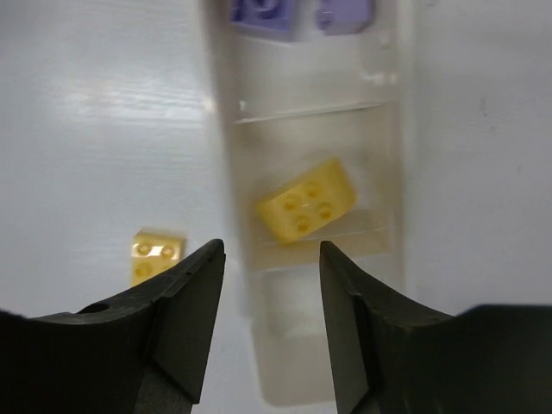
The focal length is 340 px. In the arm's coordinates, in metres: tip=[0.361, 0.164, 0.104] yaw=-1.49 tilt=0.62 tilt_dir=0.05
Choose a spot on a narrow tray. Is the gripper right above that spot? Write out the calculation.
Narrow tray: at (310, 129)
Spot straight below the gripper: (272, 209)
Offset right in the image ~ 0.025 m
Offset up in the image ~ 0.047 m
Image right, in the arm's axes = (cos(yaw), sin(yaw)) = (cos(-1.49), sin(-1.49)) = (0.081, -0.997)
Image up, in the arm's axes = (-sin(yaw), cos(yaw)) = (0.997, 0.081)
Move = offset right * image right + offset up * image up = 0.025 * (0.081, -0.997) + 0.047 * (0.997, 0.081) = (0.049, -0.021) m
New position = tip + move = (0.361, 0.164) + (0.049, -0.021) = (0.410, 0.143) m
Distance to move = sqrt(0.049**2 + (-0.021)**2) = 0.053 m
Lined up (within 0.02 m)? 0.053 >= 0.02, so no
